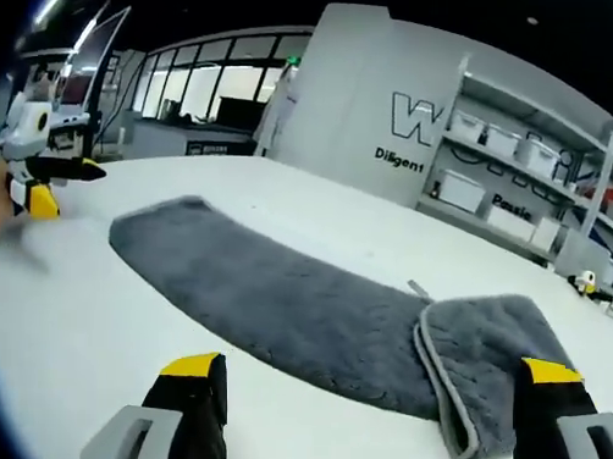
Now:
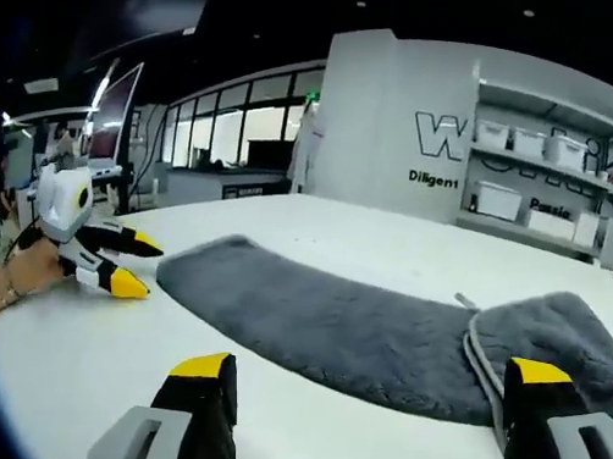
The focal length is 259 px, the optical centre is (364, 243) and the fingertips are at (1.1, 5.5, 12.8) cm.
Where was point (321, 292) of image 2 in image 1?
[275, 266]
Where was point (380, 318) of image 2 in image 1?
[333, 299]
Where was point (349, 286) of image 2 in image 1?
[305, 262]
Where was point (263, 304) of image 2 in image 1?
[214, 274]
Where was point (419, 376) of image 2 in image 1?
[368, 364]
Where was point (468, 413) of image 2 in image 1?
[415, 405]
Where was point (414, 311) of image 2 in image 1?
[368, 296]
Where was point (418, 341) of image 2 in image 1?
[369, 327]
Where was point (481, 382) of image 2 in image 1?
[430, 376]
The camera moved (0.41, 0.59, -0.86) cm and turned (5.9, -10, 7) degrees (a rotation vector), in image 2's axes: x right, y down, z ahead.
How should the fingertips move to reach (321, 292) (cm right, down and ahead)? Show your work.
In image 1: (275, 266)
Lens distortion: small
Without the rotation = (275, 266) rotated by (-5.9, 10, -7) degrees = (327, 299)
Shift in y = 299 - 292 = 7 px, too small to triangulate
Depth by eye ≈ 28.7 cm
Right of the camera = (x - centre x) × depth / focal length = (321 - 364) × 28.7 / 259 = -4.8 cm
Down from the camera = (y - centre y) × depth / focal length = (292 - 243) × 28.7 / 259 = 5.4 cm
Offset = (right, down, depth) - fingertips = (-4.8, 5.4, 28.7) - (1.1, 5.5, 12.8) = (-5.9, -0.1, 15.9) cm
If I closed now, would that point be between the fingertips? no
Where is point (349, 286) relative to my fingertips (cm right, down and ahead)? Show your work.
In image 1: (305, 262)
Lens distortion: small
Without the rotation = (305, 262) rotated by (-5.9, 10, -7) degrees = (355, 293)
Shift in y = 293 - 286 = 7 px, too small to triangulate
Depth by eye ≈ 31.3 cm
Right of the camera = (x - centre x) × depth / focal length = (349 - 364) × 31.3 / 259 = -1.8 cm
Down from the camera = (y - centre y) × depth / focal length = (286 - 243) × 31.3 / 259 = 5.2 cm
Offset = (right, down, depth) - fingertips = (-1.8, 5.2, 31.3) - (1.1, 5.5, 12.8) = (-2.9, -0.3, 18.5) cm
If I closed now, would that point be between the fingertips? no
